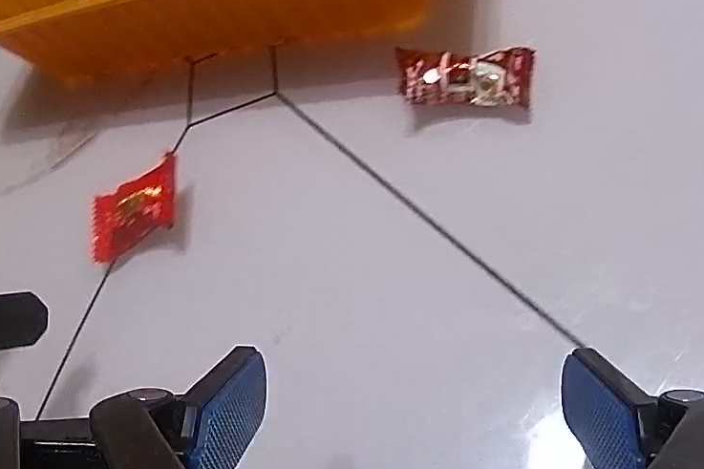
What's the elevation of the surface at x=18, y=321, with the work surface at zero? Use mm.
48 mm
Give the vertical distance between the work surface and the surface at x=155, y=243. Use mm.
0 mm
